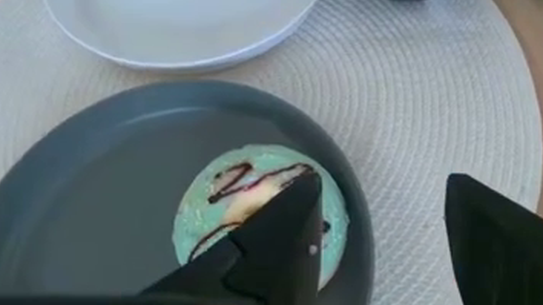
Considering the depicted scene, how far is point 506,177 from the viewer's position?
0.27 meters

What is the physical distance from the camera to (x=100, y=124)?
0.30 m

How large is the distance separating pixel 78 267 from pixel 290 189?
20.7 cm

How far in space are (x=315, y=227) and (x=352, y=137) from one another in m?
0.21

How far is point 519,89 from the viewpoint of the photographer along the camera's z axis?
0.951ft

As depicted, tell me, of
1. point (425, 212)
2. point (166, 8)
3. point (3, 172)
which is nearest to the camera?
point (425, 212)

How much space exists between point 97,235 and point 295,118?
0.12 m

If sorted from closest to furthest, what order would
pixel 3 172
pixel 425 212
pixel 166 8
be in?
pixel 425 212, pixel 3 172, pixel 166 8

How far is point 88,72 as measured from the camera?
1.075ft

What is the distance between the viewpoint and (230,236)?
0.254 feet

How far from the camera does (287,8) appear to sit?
32.3 centimetres

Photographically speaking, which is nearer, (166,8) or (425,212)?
(425,212)

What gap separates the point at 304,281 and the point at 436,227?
199 millimetres

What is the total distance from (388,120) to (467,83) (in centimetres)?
5.7

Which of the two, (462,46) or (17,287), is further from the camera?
(462,46)

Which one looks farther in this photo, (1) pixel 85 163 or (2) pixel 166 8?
(2) pixel 166 8

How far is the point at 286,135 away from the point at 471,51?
0.447 feet

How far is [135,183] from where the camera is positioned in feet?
0.93

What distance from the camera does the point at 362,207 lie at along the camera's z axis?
10.12 inches

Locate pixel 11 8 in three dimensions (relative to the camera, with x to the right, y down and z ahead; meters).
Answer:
(-0.175, -0.099, 0.359)

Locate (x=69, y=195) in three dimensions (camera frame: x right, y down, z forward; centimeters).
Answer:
(-10.7, 2.2, 28.6)

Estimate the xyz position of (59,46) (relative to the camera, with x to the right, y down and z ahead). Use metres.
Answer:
(-0.136, -0.069, 0.339)

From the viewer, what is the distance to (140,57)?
1.034 feet
